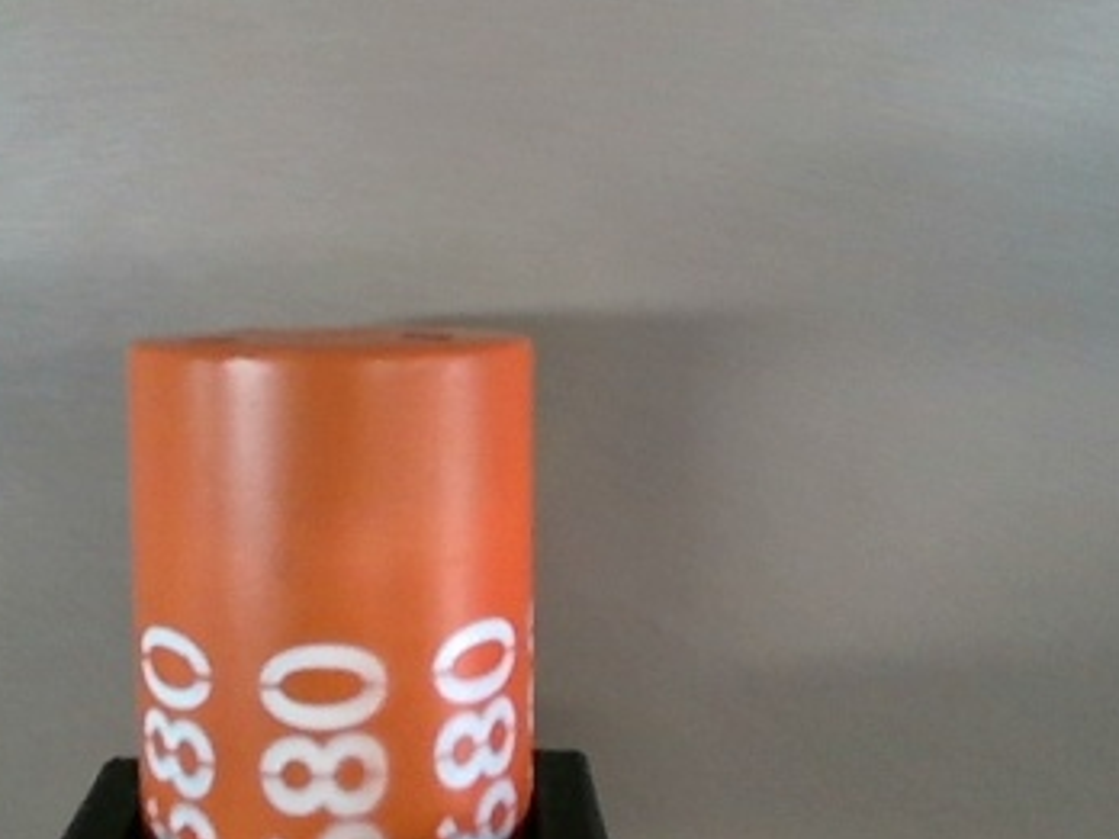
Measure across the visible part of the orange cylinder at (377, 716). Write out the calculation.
Real size ~ 4.2 cm
Edges: (143, 716), (528, 716)
Size in pixels = 528 - 143 = 385 px
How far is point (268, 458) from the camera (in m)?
0.12
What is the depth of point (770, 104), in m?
0.17
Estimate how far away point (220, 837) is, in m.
0.13
